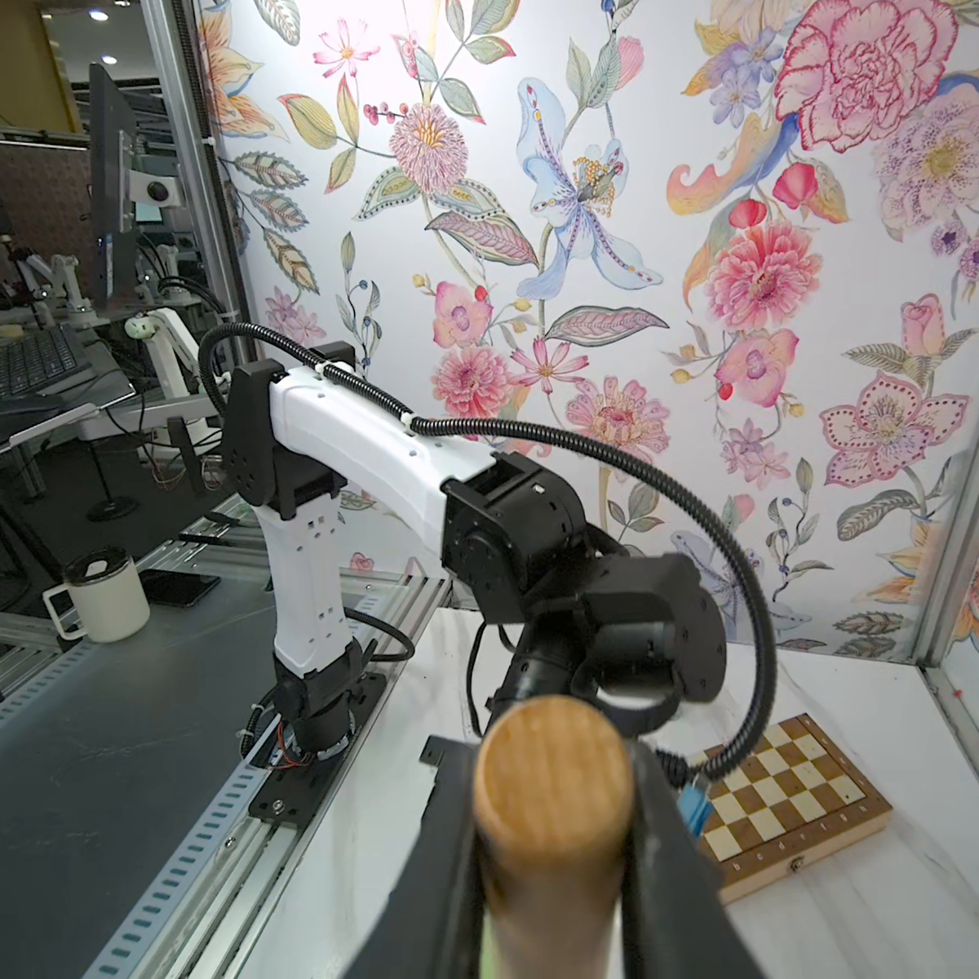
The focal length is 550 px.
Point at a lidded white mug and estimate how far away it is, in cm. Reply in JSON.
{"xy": [104, 597], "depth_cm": 75.4}
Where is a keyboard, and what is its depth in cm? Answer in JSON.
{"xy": [29, 361], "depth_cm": 71.5}
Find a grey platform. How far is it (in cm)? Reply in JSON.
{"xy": [36, 764], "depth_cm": 62.7}
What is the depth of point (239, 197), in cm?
73.8
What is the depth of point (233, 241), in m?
0.759
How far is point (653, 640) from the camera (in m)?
0.282
